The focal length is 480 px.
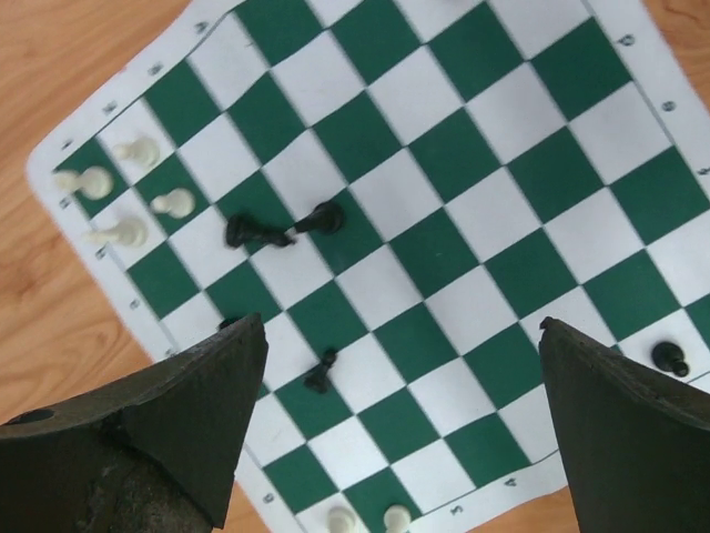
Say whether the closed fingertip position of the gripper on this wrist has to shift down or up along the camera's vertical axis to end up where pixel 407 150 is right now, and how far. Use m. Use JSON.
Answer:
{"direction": "up", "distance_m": 0.080}

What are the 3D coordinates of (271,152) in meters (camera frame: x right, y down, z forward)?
(-0.046, -0.063, 0.273)

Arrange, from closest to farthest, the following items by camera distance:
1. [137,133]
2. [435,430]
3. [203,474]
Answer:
[203,474], [435,430], [137,133]

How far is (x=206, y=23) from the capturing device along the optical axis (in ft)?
0.890

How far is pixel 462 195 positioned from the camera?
24.9 cm

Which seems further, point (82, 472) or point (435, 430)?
point (435, 430)

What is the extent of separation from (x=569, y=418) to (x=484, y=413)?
0.153 m

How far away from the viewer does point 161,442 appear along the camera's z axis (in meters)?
0.089

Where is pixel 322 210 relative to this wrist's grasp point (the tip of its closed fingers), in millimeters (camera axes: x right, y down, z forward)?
(-32, -48, 110)

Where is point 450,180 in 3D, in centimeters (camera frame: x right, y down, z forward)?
(5.1, -4.5, 24.9)

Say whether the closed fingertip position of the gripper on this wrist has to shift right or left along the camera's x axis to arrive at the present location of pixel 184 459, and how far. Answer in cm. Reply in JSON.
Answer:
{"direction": "left", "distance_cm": 4.8}

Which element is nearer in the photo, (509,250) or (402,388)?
(509,250)

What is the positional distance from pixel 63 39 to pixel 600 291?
0.334 meters

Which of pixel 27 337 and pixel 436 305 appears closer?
pixel 436 305

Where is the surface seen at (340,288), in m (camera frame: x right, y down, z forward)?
(-0.008, 0.012, 0.274)

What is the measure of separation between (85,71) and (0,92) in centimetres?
6.0

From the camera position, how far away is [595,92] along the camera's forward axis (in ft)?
0.736

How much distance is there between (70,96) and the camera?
30.0 cm

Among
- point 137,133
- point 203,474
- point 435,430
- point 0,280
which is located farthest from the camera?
point 0,280

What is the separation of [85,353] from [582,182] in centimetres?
31.8

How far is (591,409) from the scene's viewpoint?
4.06 inches

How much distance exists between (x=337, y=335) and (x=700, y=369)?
195 mm

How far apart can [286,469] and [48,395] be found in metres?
0.171

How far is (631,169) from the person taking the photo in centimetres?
22.5

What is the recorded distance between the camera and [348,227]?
26.7 cm

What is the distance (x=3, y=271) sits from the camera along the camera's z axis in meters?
0.332

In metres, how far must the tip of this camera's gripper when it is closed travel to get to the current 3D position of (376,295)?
0.120
